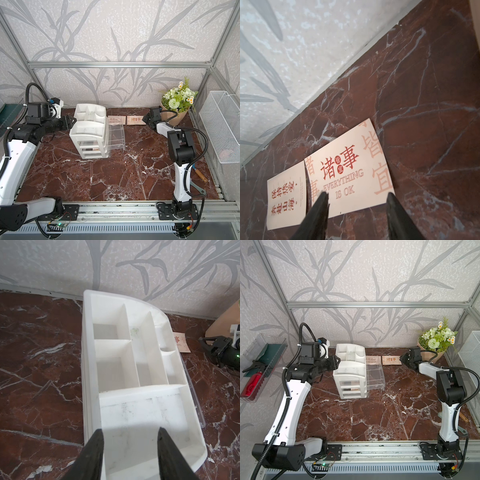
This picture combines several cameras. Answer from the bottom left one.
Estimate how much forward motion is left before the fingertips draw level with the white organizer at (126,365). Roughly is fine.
Looks like 5 inches.
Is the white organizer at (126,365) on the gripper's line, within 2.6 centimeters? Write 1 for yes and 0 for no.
1
